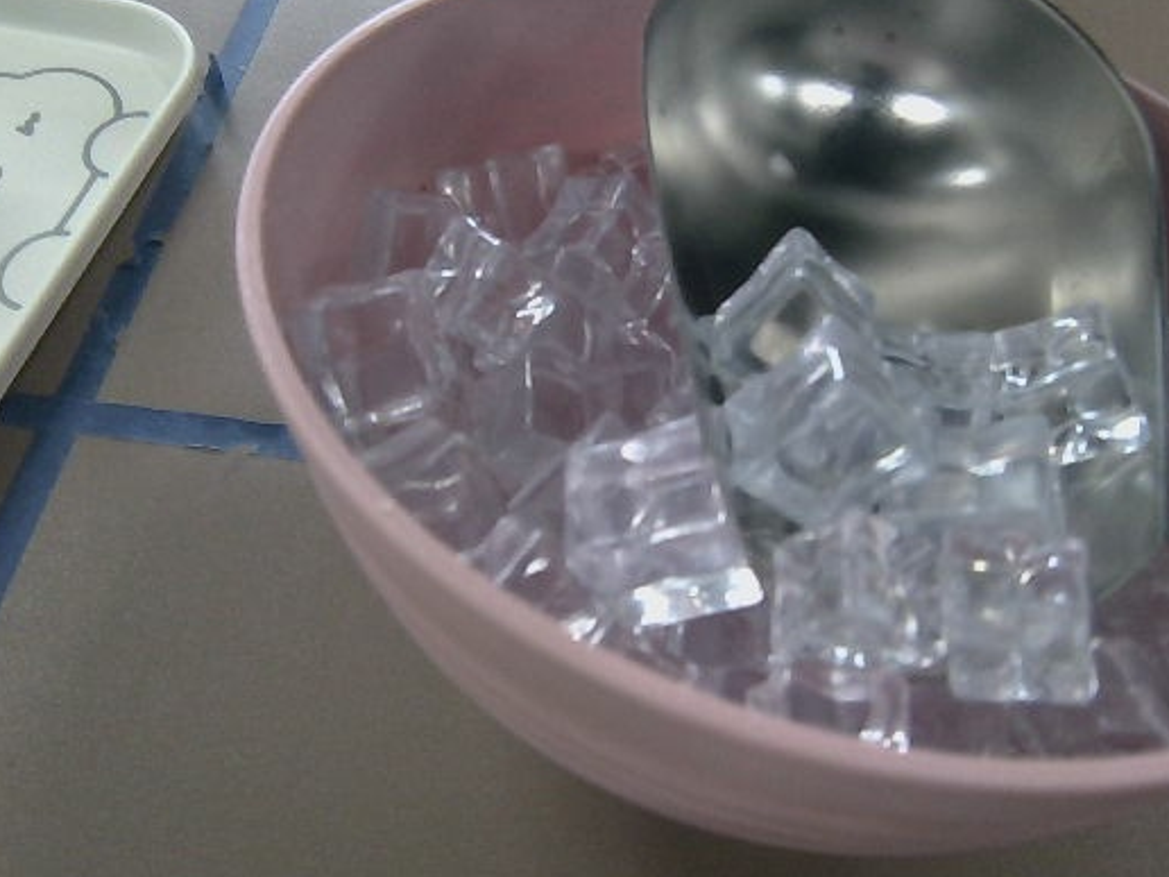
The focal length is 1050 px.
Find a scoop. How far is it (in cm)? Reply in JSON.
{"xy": [864, 89], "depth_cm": 21.9}
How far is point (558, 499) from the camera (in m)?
0.174
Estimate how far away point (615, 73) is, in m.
0.239
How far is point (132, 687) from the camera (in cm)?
22.3
